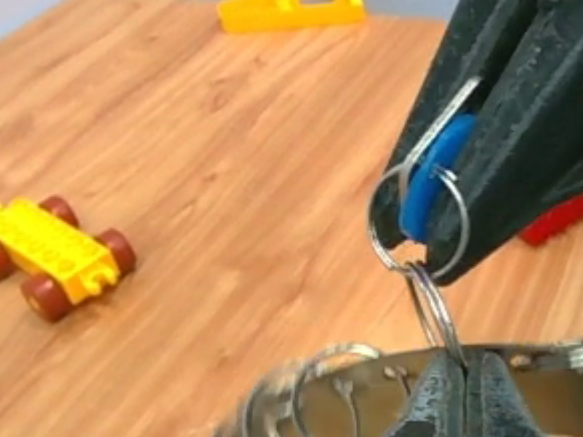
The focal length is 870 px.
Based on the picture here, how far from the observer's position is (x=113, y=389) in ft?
1.560

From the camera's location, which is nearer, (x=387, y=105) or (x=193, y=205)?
(x=193, y=205)

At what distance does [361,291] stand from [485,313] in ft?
0.244

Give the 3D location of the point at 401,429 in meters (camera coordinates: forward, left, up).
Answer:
(0.104, -0.013, -0.026)

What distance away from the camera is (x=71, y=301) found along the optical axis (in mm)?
526

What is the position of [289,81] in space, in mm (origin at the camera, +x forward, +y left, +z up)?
(714, -2, 109)

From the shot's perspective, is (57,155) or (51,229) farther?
(57,155)

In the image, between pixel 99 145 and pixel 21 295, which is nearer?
pixel 21 295

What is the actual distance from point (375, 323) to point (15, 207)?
0.807 feet

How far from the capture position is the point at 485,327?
0.451 meters

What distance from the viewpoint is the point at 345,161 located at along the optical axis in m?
0.607

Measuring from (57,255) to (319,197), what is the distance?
6.33 inches

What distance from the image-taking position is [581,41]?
0.124m

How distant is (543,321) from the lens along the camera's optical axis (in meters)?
0.444

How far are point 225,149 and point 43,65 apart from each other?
25.2cm

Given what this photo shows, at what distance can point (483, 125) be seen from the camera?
0.130 metres

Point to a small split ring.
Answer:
(421, 223)

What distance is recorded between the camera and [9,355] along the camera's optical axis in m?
0.516
